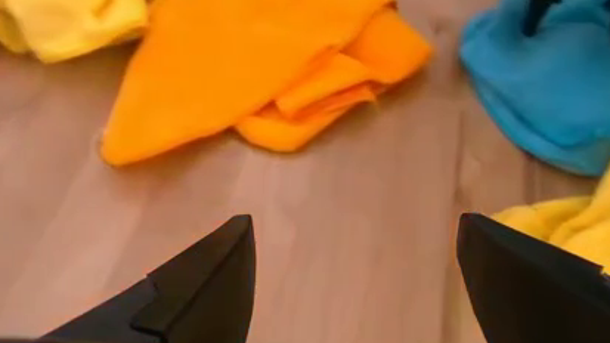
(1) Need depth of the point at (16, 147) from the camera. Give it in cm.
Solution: From where the picture was taken, the point at (16, 147) is about 30.7 cm away.
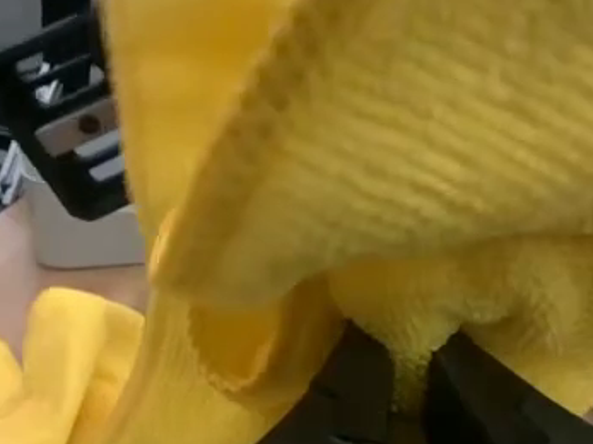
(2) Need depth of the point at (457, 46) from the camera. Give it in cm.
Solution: From where the picture was taken, the point at (457, 46) is about 6.5 cm away.
